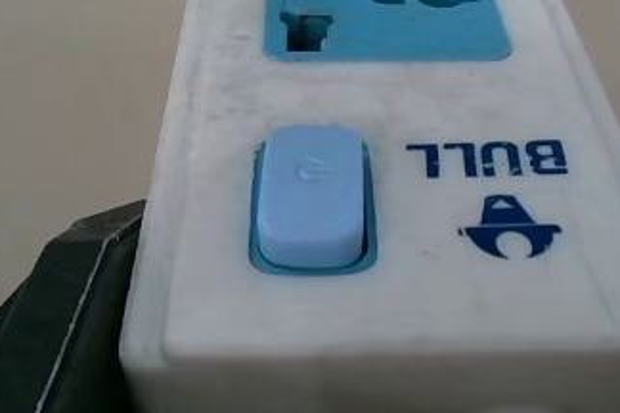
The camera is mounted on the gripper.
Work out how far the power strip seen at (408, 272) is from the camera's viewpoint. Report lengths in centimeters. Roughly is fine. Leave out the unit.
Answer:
7
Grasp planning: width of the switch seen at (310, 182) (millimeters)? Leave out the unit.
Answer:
10
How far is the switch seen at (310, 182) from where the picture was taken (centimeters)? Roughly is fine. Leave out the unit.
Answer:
7
